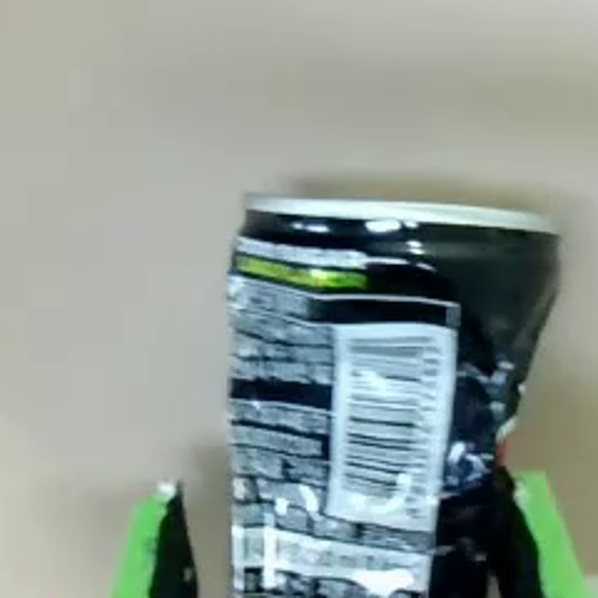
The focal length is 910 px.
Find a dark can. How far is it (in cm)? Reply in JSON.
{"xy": [387, 320], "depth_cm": 12.3}
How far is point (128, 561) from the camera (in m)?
0.130
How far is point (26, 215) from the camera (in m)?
0.180
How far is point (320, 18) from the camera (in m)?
0.165
